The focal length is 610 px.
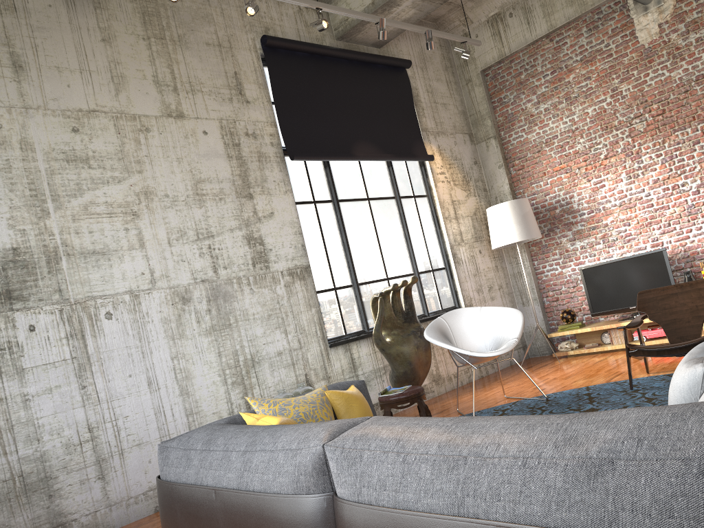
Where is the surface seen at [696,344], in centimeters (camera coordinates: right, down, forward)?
(286, 51, 507)

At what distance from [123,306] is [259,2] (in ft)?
13.0

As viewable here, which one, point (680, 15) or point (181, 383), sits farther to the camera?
point (680, 15)

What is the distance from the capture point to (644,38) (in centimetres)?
748

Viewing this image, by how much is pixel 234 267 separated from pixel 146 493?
87.4 inches

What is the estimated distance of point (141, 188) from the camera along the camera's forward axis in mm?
5580

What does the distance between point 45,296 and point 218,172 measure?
2.10 meters

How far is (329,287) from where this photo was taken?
6.97 m

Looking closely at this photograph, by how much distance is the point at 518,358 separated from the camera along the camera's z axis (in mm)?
8958

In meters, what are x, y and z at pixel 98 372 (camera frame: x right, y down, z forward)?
(-2.08, 0.73, 5.01)

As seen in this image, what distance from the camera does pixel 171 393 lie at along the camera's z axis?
5.38 meters

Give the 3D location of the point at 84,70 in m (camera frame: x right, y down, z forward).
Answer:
(-2.39, -1.91, 5.45)

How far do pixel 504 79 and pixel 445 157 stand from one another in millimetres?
1513

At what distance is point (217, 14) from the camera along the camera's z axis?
6561 mm

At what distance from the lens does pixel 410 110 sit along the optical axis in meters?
8.40

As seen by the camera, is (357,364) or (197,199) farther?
(357,364)

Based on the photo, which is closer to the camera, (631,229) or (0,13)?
(0,13)

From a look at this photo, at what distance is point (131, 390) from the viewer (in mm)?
5155

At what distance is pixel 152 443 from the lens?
5.18m

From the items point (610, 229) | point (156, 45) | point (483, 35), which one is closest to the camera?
point (156, 45)

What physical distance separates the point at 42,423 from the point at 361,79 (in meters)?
5.46

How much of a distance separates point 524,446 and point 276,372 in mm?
4863

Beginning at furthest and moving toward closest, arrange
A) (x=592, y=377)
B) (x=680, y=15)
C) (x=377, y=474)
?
1. (x=680, y=15)
2. (x=592, y=377)
3. (x=377, y=474)
